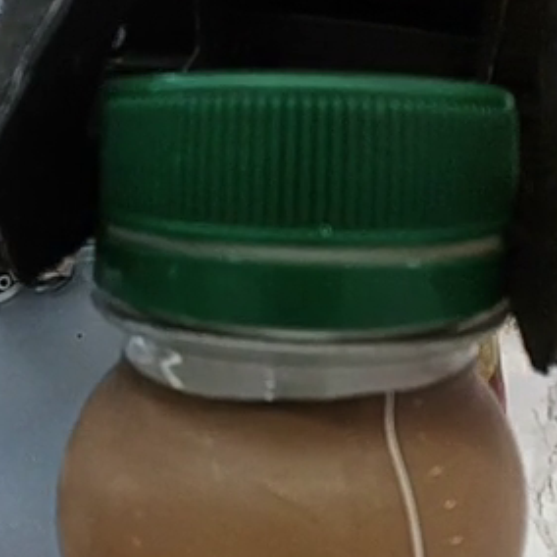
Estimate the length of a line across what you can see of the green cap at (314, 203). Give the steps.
Actual span ≈ 3.7 cm
Edges: (103, 195), (511, 212)
Span in the image = √((511 − 103)² + (212 − 195)²) = 408 px
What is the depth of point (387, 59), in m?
0.11
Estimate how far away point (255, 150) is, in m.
0.05
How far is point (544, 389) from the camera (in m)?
0.45
